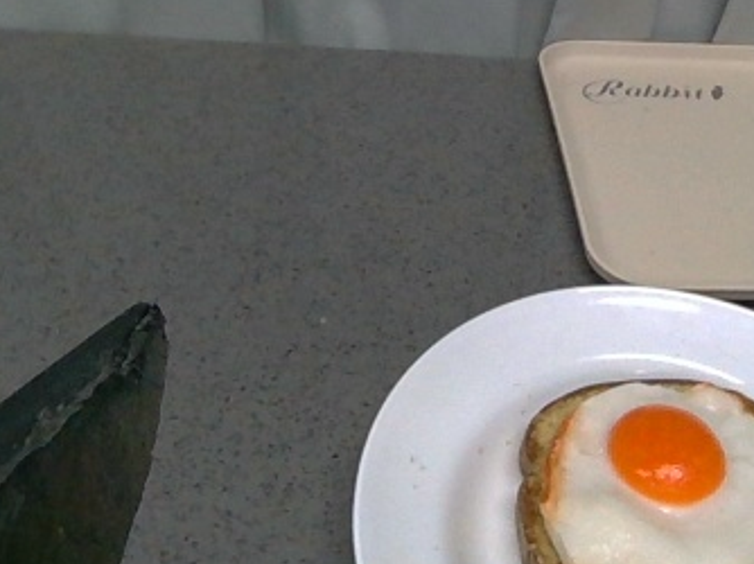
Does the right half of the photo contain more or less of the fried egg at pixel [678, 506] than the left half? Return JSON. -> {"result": "more"}
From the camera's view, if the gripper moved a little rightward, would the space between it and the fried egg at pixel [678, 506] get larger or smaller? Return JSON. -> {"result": "smaller"}
